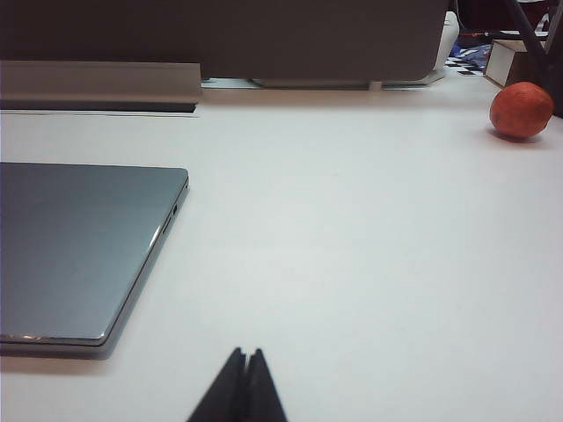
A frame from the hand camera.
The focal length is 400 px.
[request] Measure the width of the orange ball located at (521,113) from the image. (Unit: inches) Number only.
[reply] 3
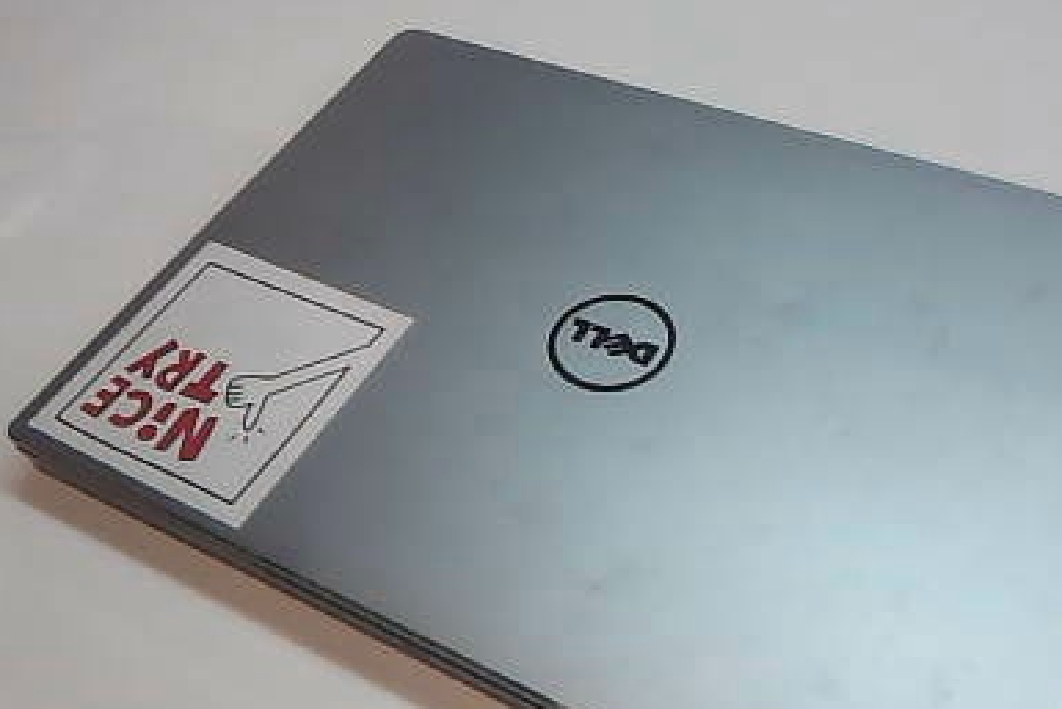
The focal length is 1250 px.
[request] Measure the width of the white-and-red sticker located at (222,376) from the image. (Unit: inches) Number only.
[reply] 3
